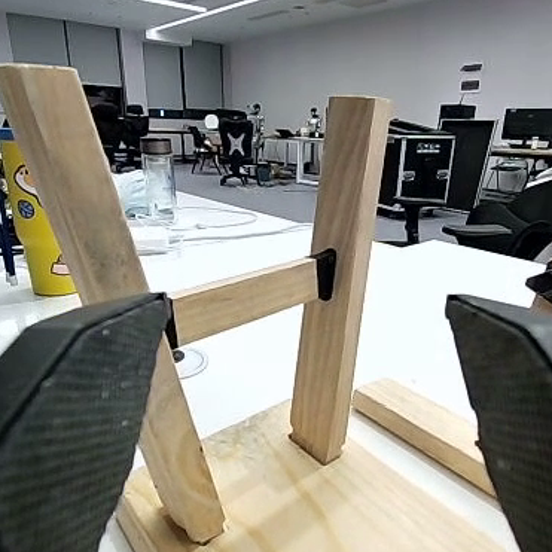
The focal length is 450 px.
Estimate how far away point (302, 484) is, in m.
0.256
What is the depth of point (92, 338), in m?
0.070
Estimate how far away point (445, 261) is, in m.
0.749
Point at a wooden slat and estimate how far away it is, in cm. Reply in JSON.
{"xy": [359, 121], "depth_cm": 25.3}
